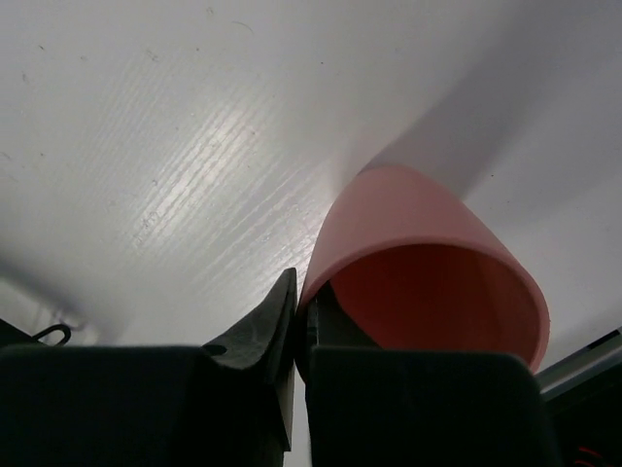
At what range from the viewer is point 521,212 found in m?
0.20

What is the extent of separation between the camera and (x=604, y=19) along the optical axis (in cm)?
16.5

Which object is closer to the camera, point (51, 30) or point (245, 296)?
point (51, 30)

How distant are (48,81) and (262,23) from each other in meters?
0.12

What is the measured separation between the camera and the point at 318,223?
220mm

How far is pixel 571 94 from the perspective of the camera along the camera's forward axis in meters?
0.18

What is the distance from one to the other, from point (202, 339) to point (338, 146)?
164mm

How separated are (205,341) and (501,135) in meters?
0.23

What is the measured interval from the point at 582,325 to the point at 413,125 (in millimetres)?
163

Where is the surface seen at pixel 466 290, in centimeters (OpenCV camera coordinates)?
(6.3, 2.5, 16.4)

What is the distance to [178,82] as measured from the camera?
0.20 meters

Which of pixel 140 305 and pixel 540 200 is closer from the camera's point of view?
pixel 540 200

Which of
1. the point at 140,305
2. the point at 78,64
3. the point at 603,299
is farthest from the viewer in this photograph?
the point at 140,305

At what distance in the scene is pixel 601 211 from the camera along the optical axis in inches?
7.88

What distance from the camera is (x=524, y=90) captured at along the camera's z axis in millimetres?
180

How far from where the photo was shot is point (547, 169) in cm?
19.4

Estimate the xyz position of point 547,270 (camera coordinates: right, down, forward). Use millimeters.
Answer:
(131, 23, 218)
